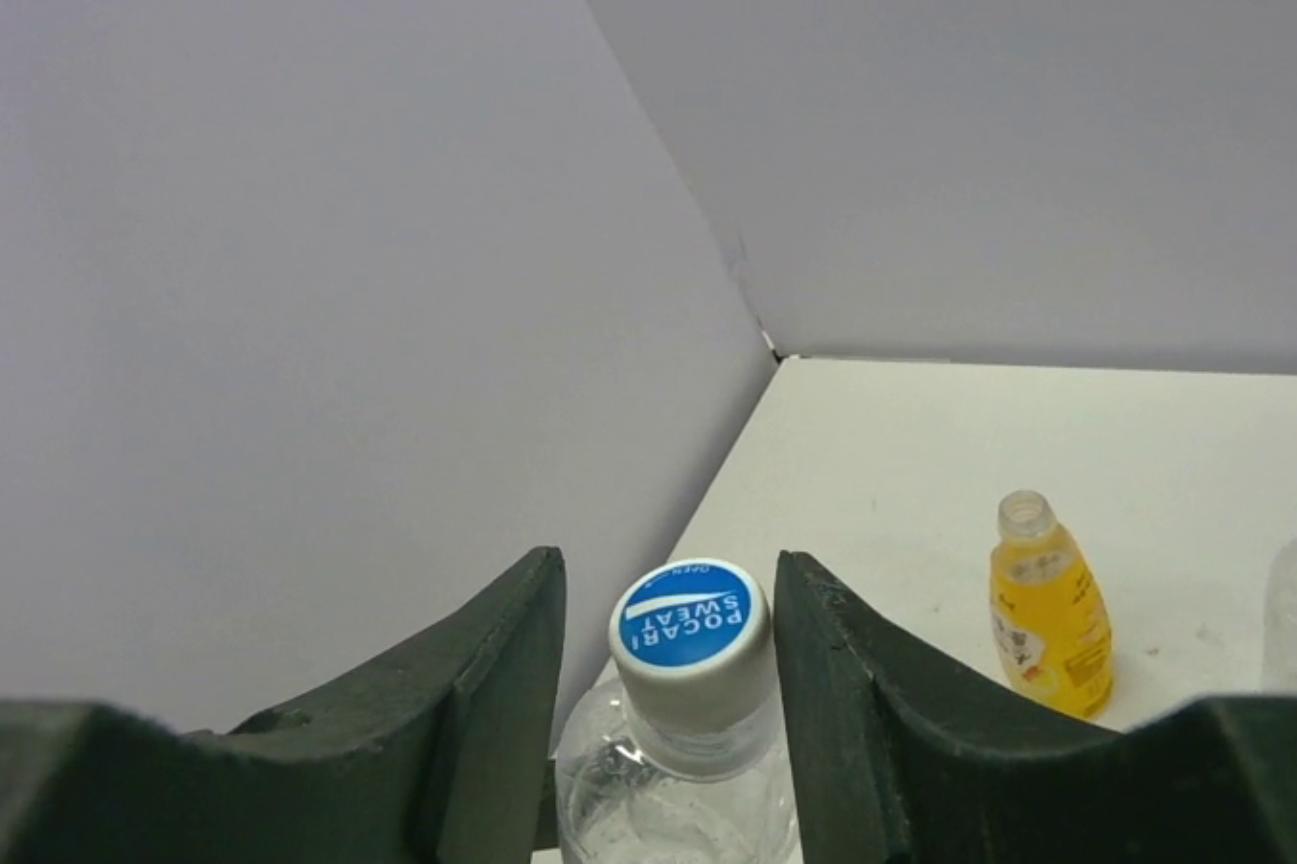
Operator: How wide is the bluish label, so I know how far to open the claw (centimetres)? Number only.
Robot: 2.4
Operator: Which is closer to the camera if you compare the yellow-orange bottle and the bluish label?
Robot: bluish label
